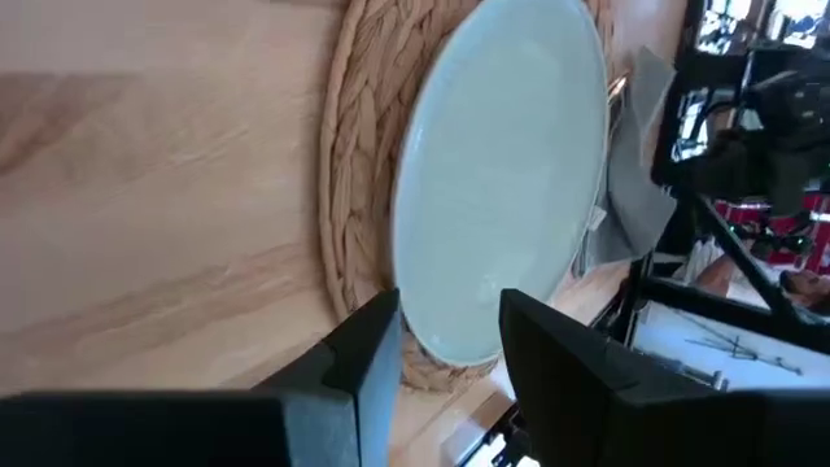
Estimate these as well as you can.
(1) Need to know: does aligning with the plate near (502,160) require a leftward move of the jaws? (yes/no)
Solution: no
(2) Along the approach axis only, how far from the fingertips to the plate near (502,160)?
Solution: The plate near (502,160) is 205 millimeters ahead.
